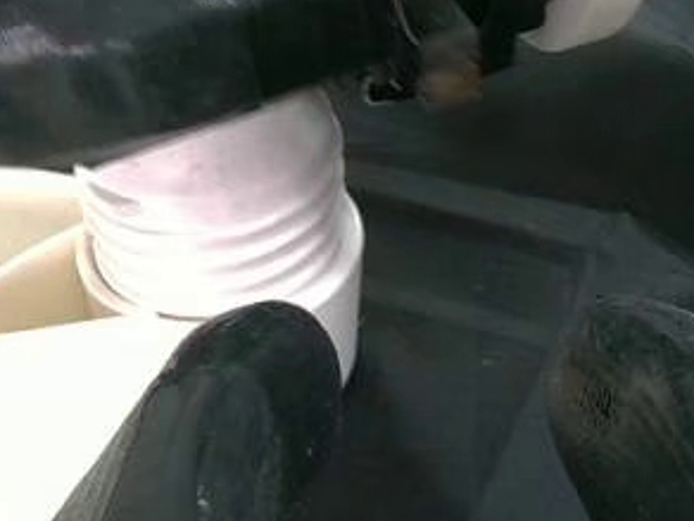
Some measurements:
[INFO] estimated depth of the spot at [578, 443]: 0.10 m
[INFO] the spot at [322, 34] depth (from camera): 0.13 m
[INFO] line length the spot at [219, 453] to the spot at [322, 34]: 0.07 m
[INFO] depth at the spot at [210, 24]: 0.12 m
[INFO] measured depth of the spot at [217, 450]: 0.07 m
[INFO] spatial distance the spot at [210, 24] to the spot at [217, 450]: 0.06 m
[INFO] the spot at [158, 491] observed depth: 0.06 m
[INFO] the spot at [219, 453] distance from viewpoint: 0.07 m
